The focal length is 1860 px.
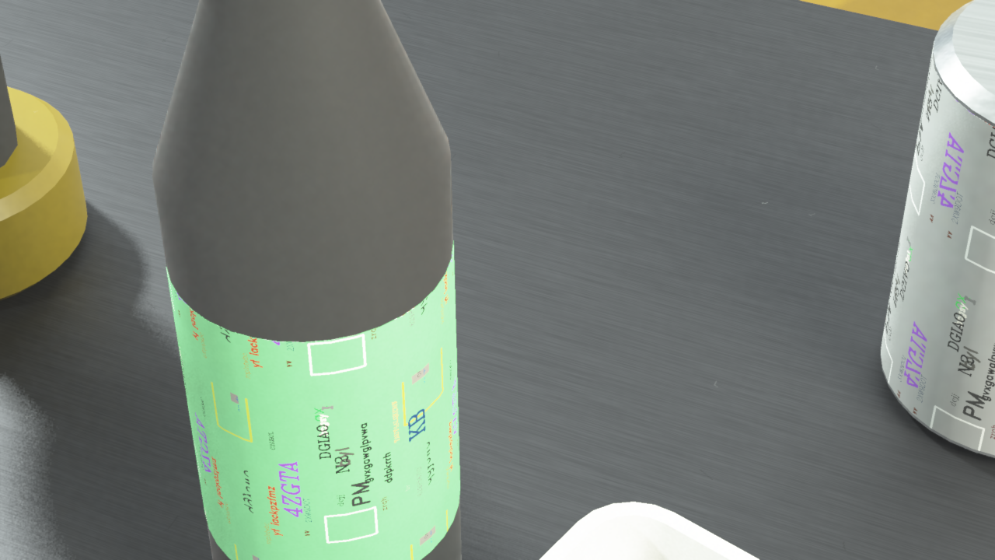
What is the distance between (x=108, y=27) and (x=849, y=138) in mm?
265

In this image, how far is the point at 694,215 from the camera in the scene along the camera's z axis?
1.908 feet

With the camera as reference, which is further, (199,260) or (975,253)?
(975,253)

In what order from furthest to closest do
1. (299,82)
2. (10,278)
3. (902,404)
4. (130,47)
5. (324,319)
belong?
(130,47), (10,278), (902,404), (324,319), (299,82)

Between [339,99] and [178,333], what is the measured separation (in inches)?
2.93

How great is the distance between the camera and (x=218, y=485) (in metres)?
0.407

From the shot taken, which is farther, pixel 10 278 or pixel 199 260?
pixel 10 278

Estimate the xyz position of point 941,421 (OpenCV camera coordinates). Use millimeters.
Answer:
(119, 38, 498)

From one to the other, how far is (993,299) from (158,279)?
0.245 metres

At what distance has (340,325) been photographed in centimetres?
36.5

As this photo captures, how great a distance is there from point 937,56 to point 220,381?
0.197 m

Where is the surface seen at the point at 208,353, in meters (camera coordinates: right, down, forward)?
(-0.059, 0.015, 0.378)

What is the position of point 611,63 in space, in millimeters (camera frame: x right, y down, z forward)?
(40, -75, 647)

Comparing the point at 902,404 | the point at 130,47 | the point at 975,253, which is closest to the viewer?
the point at 975,253

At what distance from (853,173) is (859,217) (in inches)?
0.91

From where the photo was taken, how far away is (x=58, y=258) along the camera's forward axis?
556 mm

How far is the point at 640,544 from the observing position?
42.3 centimetres

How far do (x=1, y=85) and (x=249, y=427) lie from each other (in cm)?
19.7

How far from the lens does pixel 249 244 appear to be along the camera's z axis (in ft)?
1.155

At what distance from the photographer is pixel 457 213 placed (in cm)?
58.3

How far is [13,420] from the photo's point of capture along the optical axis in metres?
0.514

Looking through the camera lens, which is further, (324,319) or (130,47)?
(130,47)

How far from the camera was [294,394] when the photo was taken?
1.232ft
